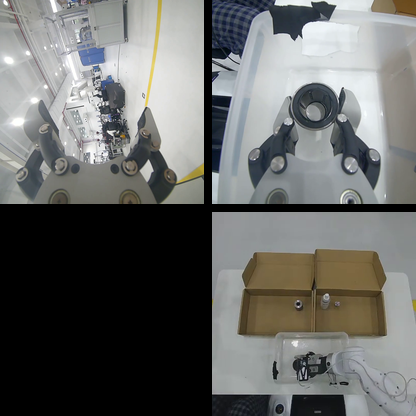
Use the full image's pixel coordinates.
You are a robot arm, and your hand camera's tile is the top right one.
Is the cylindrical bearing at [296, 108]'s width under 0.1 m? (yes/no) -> Yes.
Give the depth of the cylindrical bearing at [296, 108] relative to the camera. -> 103 mm.
